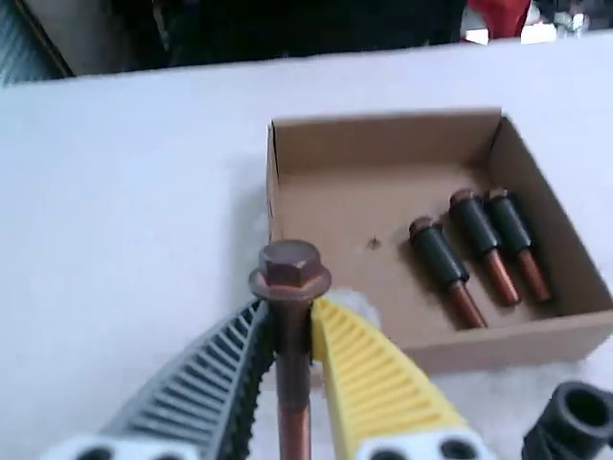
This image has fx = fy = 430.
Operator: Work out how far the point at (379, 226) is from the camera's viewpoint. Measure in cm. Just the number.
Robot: 27.8
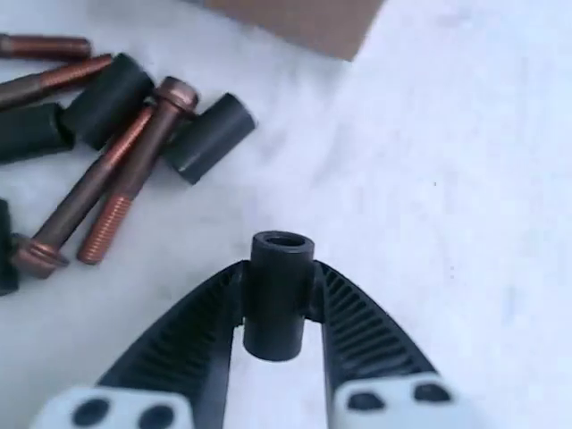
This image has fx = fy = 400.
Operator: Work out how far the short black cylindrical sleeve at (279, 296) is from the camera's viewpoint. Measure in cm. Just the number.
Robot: 11.7
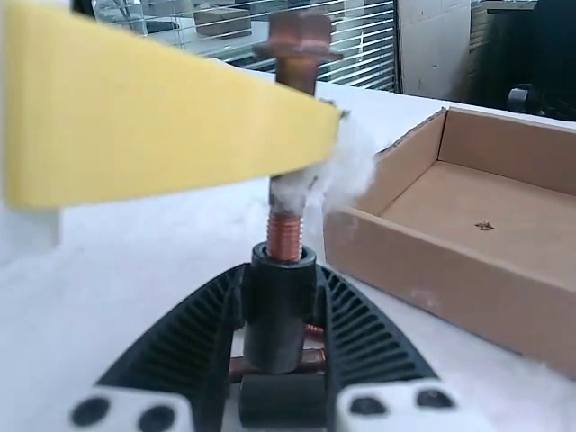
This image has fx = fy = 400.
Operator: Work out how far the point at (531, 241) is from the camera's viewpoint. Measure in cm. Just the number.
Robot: 23.5
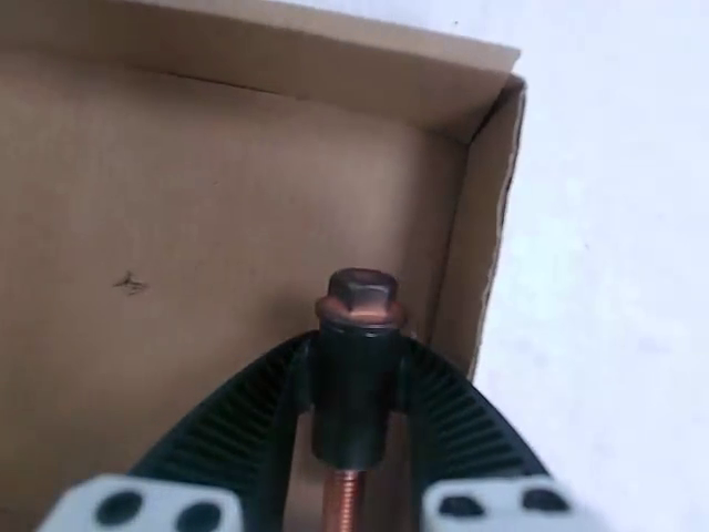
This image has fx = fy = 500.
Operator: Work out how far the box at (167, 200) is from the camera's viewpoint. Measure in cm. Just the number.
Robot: 14.8
